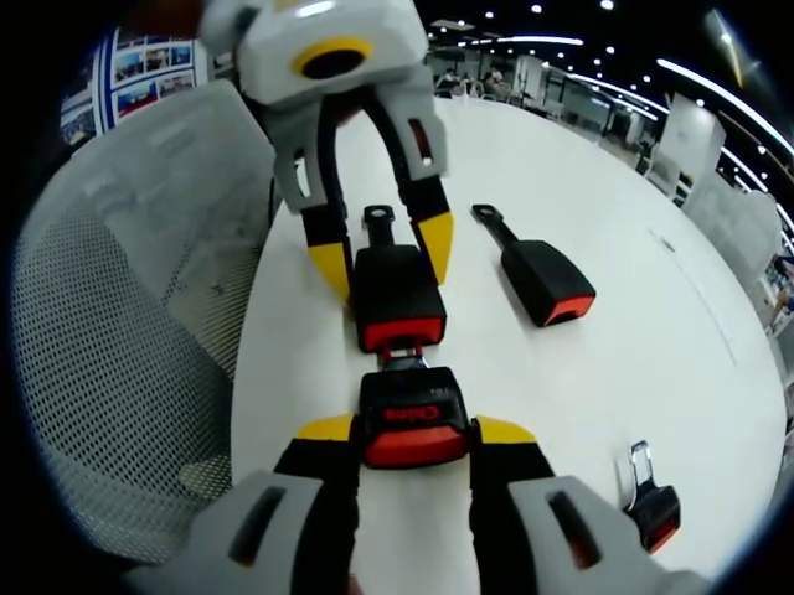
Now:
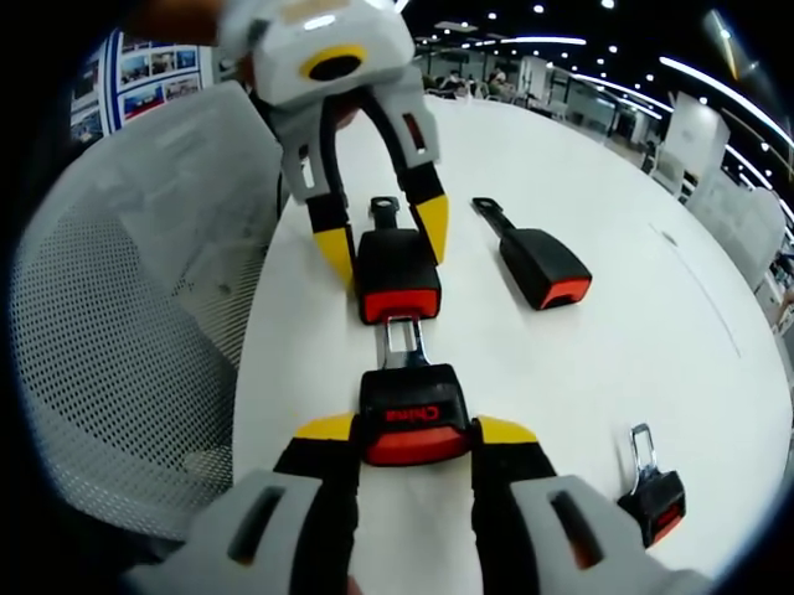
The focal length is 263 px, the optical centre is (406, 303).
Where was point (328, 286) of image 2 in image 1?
[324, 301]
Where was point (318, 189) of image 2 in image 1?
[314, 199]
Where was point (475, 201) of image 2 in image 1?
[475, 208]
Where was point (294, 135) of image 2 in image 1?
[288, 138]
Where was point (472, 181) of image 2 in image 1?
[472, 184]
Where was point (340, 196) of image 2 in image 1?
[339, 206]
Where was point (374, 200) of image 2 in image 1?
[367, 209]
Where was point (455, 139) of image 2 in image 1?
[453, 140]
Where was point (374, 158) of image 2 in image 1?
[370, 159]
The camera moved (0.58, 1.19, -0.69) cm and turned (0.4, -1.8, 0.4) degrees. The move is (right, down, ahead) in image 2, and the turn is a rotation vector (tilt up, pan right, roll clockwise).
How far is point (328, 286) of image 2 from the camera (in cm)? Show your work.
Same point in image 1: (324, 301)
Lens distortion: small
Without the rotation = (324, 301) rotated by (-0.4, 1.8, -0.4) degrees = (333, 303)
Shift in y = 303 - 286 = 17 px
Pixels from centre = 303 - 303 = 0 px
Depth = (focal length × move down - pixels from centre × move ahead) / shift = (263 × 1.19 - 0 × (-0.69)) / 17 = (312.97 - 0) / 17 = 312.97 / 17 = 18.4 cm
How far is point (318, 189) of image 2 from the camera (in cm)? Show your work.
Same point in image 1: (314, 199)
Lens distortion: too large to triangulate
Depth ≈ 13.9 cm
